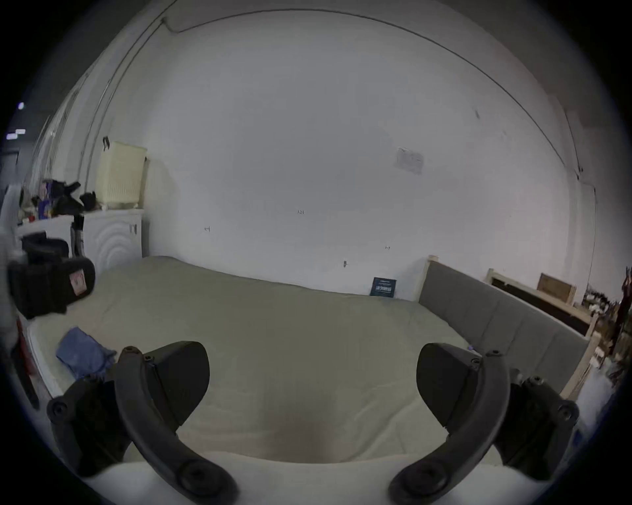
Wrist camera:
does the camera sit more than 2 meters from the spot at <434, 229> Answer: Nope.
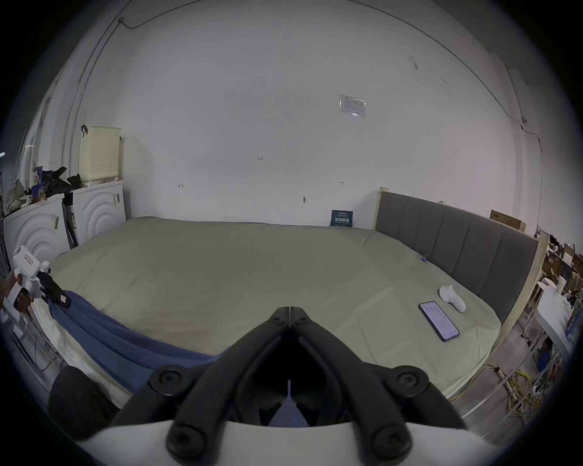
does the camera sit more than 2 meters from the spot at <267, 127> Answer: Nope.
